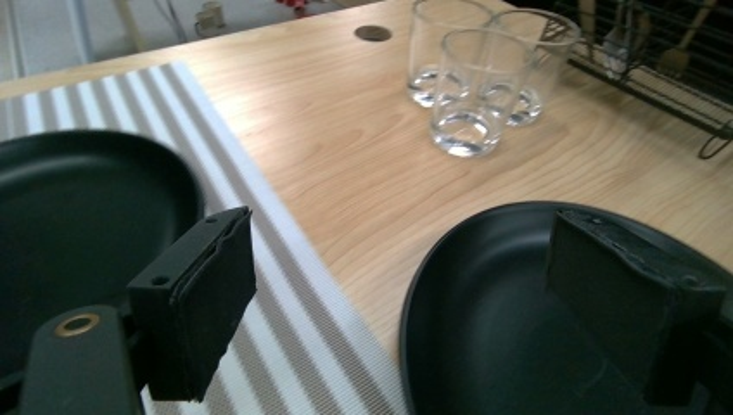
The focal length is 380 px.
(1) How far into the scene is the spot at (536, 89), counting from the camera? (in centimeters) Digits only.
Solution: 34.0
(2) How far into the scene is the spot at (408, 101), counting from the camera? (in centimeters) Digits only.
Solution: 38.6
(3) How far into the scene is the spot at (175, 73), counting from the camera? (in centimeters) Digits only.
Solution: 39.9
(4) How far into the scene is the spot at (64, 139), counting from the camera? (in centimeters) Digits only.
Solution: 28.1
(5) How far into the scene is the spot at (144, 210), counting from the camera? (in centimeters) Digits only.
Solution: 26.1
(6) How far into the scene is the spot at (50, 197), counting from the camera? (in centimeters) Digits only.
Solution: 26.5
